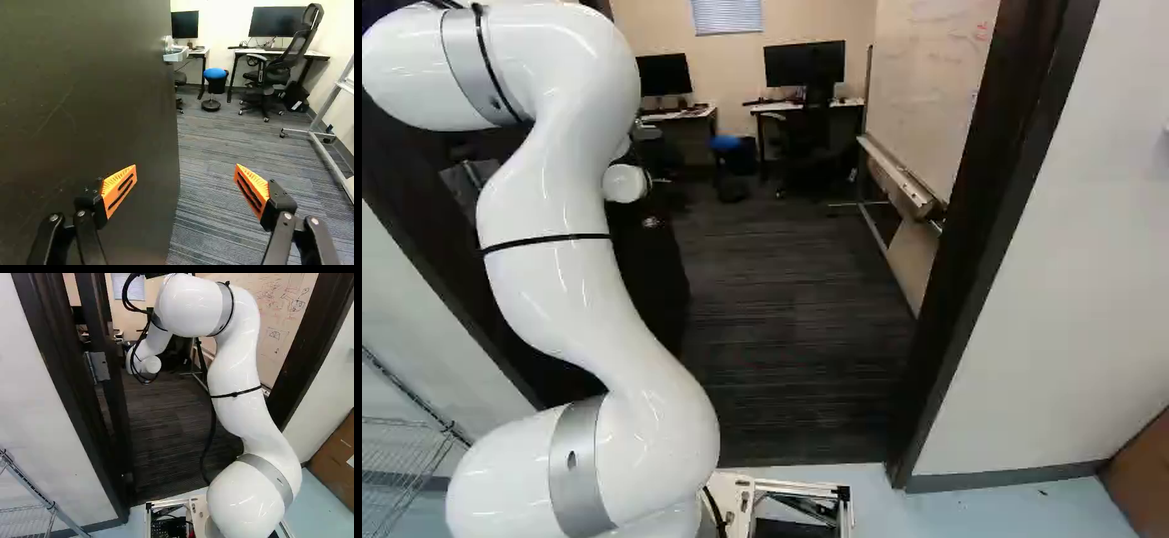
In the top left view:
Taking depth into account, the spot at pixel (x=314, y=28) and the spot at pixel (x=237, y=247) are 2.10 metres apart.
Comparing how far the spot at pixel (x=303, y=73) and the spot at pixel (x=186, y=69) are from the camera, the nearer is the spot at pixel (x=303, y=73).
Given the spot at pixel (x=128, y=182) and the spot at pixel (x=274, y=135), the farther one from the lens is the spot at pixel (x=274, y=135).
When the spot at pixel (x=314, y=28) and the spot at pixel (x=223, y=29) are compared by distance to the camera, the closer is the spot at pixel (x=314, y=28).
Measured from the camera, the spot at pixel (x=237, y=247) is 0.80 metres away.
The real-world distance between the spot at pixel (x=223, y=29) and the spot at pixel (x=274, y=135) is approximately 1.94 metres.
